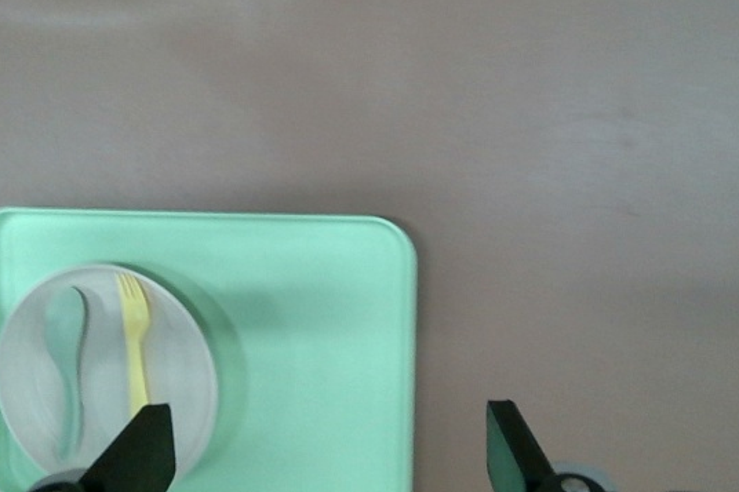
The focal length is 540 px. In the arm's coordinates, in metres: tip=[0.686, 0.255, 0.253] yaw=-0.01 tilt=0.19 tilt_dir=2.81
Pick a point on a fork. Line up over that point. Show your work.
Fork: at (134, 303)
Going straight down, the gripper lands at: (406, 275)
Offset right in the picture ≈ -0.223 m
Offset up in the picture ≈ -0.024 m
Picture right, in the arm's axes = (cos(yaw), sin(yaw)) = (cos(-0.01), sin(-0.01)) = (1.000, -0.010)
Picture up, in the arm's axes = (-sin(yaw), cos(yaw)) = (0.010, 1.000)
Move = offset right * picture right + offset up * picture up = -0.223 * (1.000, -0.010) + (-0.024) * (0.010, 1.000) = (-0.223, -0.022) m
Target = tip + move = (0.686, 0.255) + (-0.223, -0.022) = (0.463, 0.233) m
Length of the move = sqrt((-0.223)^2 + (-0.022)^2) = 0.224 m
Lined up before moving (within 0.02 m)? 0.224 >= 0.02, so no
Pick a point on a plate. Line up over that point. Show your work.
Plate: at (179, 372)
Going straight down, the gripper lands at: (406, 275)
Offset right in the picture ≈ -0.188 m
Offset up in the picture ≈ -0.083 m
Picture right, in the arm's axes = (cos(yaw), sin(yaw)) = (cos(-0.01), sin(-0.01)) = (1.000, -0.010)
Picture up, in the arm's axes = (-sin(yaw), cos(yaw)) = (0.010, 1.000)
Move = offset right * picture right + offset up * picture up = -0.188 * (1.000, -0.010) + (-0.083) * (0.010, 1.000) = (-0.189, -0.081) m
Target = tip + move = (0.686, 0.255) + (-0.189, -0.081) = (0.497, 0.174) m
Length of the move = sqrt((-0.189)^2 + (-0.081)^2) = 0.206 m
Lined up before moving (within 0.02 m)? 0.206 >= 0.02, so no
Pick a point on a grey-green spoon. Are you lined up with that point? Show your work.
Grey-green spoon: at (66, 310)
Going straight down, the gripper lands at: (406, 275)
Offset right in the picture ≈ -0.281 m
Offset up in the picture ≈ -0.030 m
Picture right, in the arm's axes = (cos(yaw), sin(yaw)) = (cos(-0.01), sin(-0.01)) = (1.000, -0.010)
Picture up, in the arm's axes = (-sin(yaw), cos(yaw)) = (0.010, 1.000)
Move = offset right * picture right + offset up * picture up = -0.281 * (1.000, -0.010) + (-0.030) * (0.010, 1.000) = (-0.281, -0.027) m
Target = tip + move = (0.686, 0.255) + (-0.281, -0.027) = (0.405, 0.228) m
Length of the move = sqrt((-0.281)^2 + (-0.027)^2) = 0.282 m
Lined up (within 0.02 m)? 0.282 >= 0.02, so no
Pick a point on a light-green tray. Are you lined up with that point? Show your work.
Light-green tray: at (299, 301)
Going straight down, the gripper lands at: (406, 275)
Offset right in the picture ≈ -0.085 m
Offset up in the picture ≈ -0.022 m
Picture right, in the arm's axes = (cos(yaw), sin(yaw)) = (cos(-0.01), sin(-0.01)) = (1.000, -0.010)
Picture up, in the arm's axes = (-sin(yaw), cos(yaw)) = (0.010, 1.000)
Move = offset right * picture right + offset up * picture up = -0.085 * (1.000, -0.010) + (-0.022) * (0.010, 1.000) = (-0.085, -0.021) m
Target = tip + move = (0.686, 0.255) + (-0.085, -0.021) = (0.601, 0.234) m
Length of the move = sqrt((-0.085)^2 + (-0.021)^2) = 0.088 m
Lined up (within 0.02 m)? 0.088 >= 0.02, so no
